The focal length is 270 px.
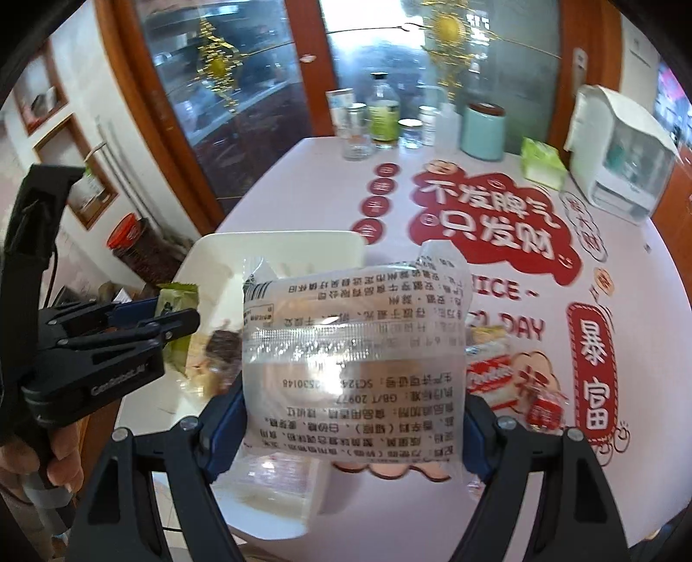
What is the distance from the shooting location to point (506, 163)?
48.6 cm

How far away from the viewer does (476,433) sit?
6.7 centimetres

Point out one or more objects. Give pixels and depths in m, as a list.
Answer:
- green packet (175, 298): 0.167 m

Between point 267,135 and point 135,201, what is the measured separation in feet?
2.643

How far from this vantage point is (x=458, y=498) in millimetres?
189

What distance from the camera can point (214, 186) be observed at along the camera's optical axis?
1001mm

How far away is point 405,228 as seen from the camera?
0.395 metres

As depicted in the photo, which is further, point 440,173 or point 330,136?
point 330,136

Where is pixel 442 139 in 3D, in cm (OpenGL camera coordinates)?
(22.0, 36.5, -50.6)

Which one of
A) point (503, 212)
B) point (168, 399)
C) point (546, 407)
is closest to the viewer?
point (546, 407)

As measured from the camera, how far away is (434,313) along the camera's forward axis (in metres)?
0.080

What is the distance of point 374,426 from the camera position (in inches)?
3.02

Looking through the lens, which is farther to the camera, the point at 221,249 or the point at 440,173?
the point at 440,173

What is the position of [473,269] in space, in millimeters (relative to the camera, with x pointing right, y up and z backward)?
(175, 39, -336)

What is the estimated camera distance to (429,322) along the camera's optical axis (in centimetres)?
7.9

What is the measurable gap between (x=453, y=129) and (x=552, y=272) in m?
0.382

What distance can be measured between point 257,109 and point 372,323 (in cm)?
89.0

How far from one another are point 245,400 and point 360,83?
726 millimetres
